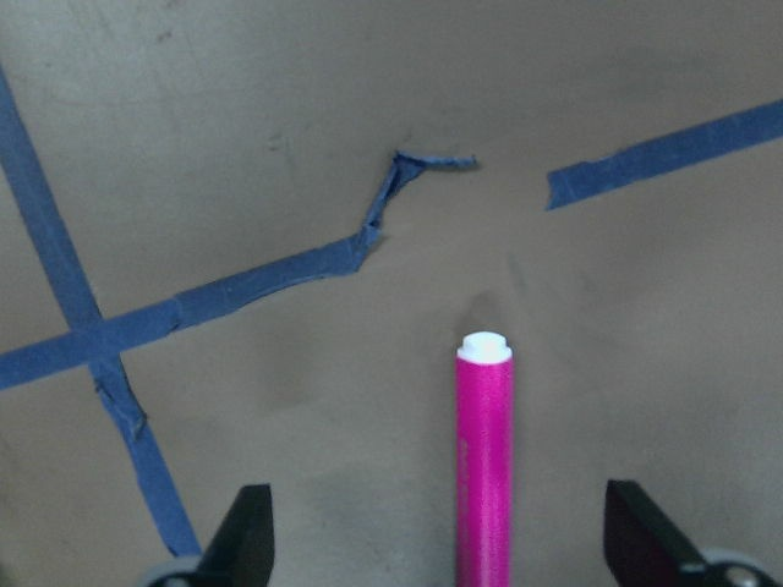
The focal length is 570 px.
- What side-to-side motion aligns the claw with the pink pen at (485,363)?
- Right 1.3 centimeters
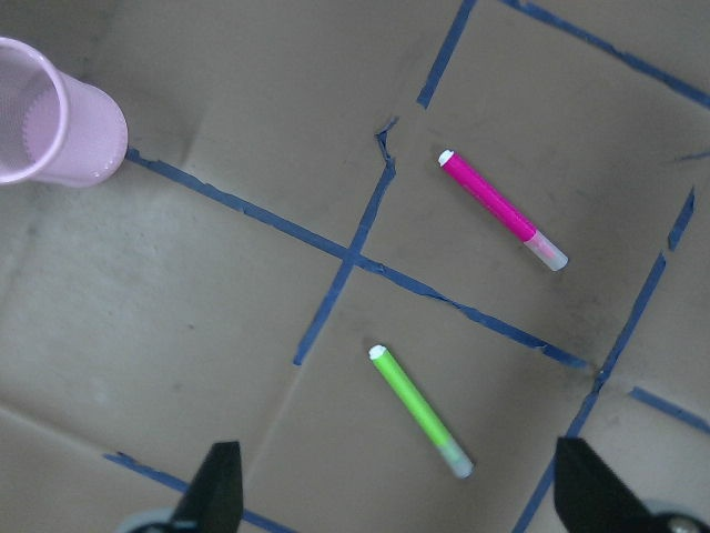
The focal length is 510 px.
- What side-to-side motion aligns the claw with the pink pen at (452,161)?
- Right 6.3 centimeters
